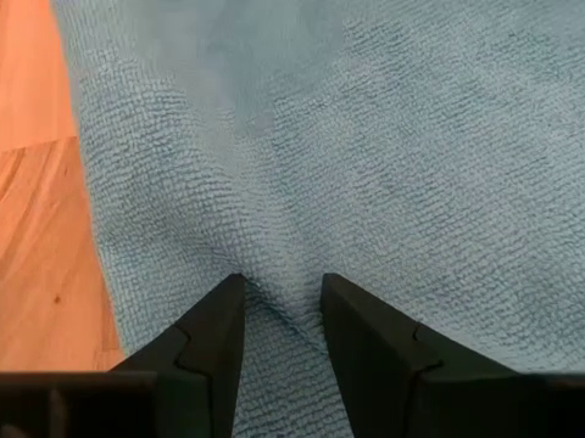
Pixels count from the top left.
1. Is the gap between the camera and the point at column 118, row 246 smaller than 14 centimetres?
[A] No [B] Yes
B
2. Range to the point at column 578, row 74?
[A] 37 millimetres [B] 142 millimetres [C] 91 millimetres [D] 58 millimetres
B
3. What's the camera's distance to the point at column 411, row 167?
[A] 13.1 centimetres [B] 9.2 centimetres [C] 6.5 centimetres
A
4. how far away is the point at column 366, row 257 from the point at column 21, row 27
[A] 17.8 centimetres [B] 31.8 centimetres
A
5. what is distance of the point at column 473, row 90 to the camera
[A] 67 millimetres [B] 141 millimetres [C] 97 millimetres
B
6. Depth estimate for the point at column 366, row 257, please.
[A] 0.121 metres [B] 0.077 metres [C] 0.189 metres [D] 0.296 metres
A
